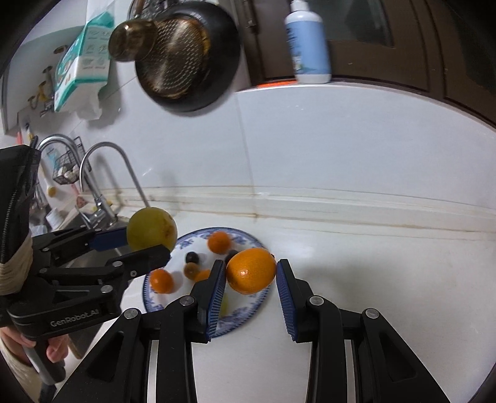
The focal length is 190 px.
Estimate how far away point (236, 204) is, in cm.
40.1
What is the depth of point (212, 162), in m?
0.371
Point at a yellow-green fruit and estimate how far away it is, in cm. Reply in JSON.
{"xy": [150, 227], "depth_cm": 14.8}
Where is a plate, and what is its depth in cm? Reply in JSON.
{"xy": [241, 307], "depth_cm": 23.2}
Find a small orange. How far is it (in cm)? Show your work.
Pixel: (250, 272)
Edge pixels: (243, 250), (259, 291)
Size in pixels = sqrt((259 - 243)^2 + (291 - 250)^2) = 44 px
Real size ≈ 2.9 cm
Distance = focal length * real size / size in pixels = 190 * 2.9 / 44 = 12.5 cm
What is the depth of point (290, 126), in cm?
27.9
